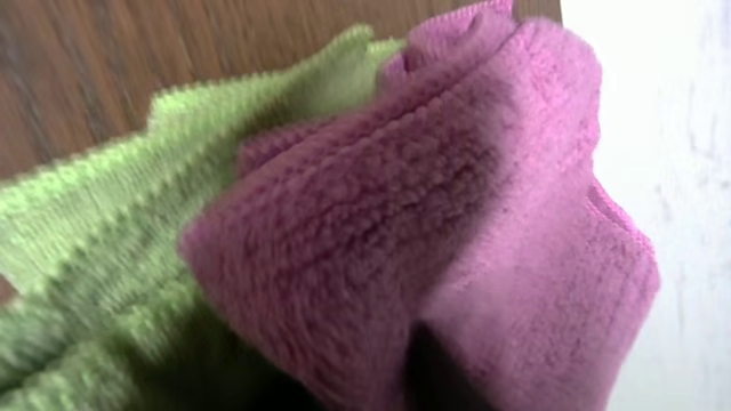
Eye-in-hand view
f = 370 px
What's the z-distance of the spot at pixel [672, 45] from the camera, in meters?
0.249 m

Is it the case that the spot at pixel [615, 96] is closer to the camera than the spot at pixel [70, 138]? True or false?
False

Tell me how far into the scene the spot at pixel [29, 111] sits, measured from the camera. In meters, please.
0.083 m

